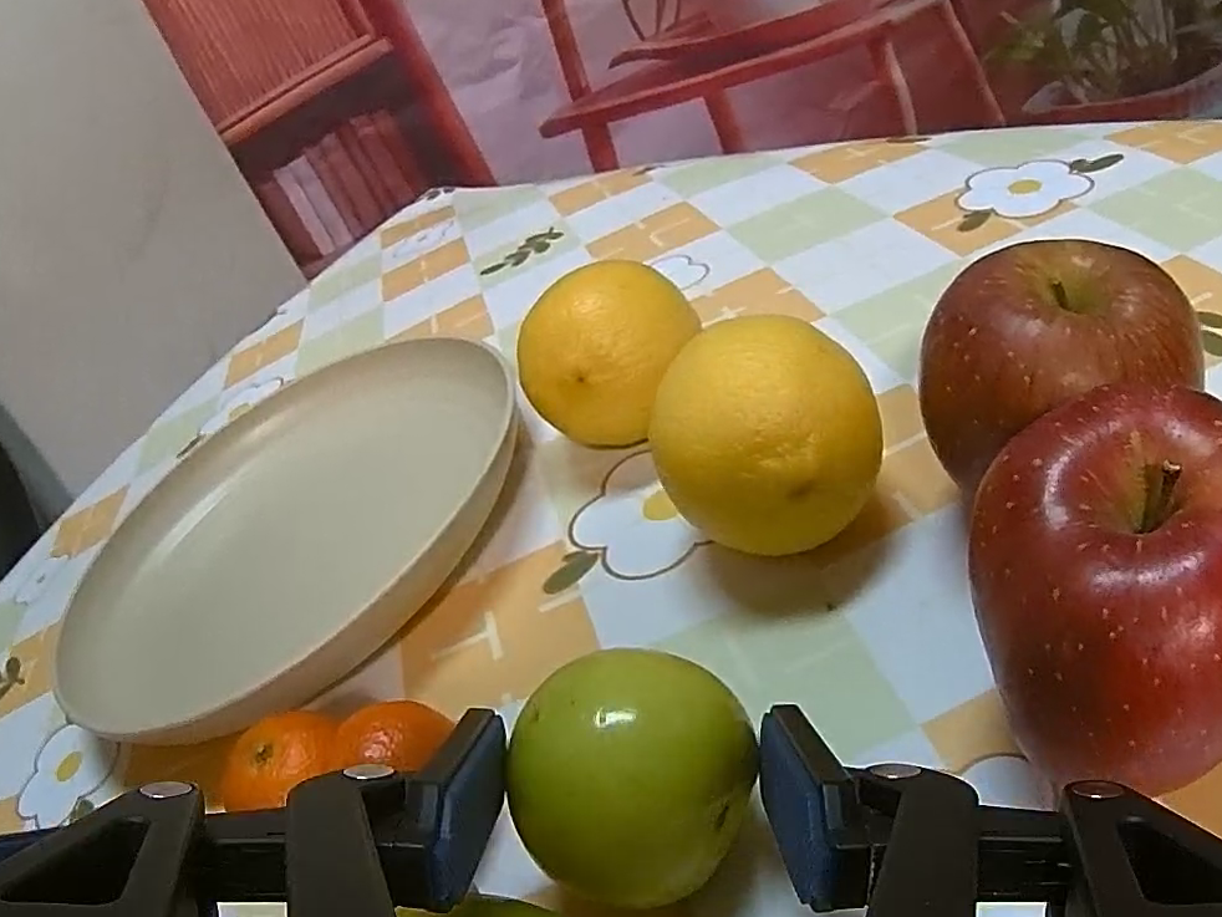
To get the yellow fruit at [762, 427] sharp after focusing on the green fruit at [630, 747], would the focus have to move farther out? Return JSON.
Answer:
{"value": "yes"}
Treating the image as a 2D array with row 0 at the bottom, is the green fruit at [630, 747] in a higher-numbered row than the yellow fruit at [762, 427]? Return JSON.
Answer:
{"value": "no"}
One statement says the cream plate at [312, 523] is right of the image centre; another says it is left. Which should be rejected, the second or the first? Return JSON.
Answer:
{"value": "the first"}
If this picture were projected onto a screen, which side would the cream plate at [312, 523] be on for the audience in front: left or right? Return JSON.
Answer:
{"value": "left"}
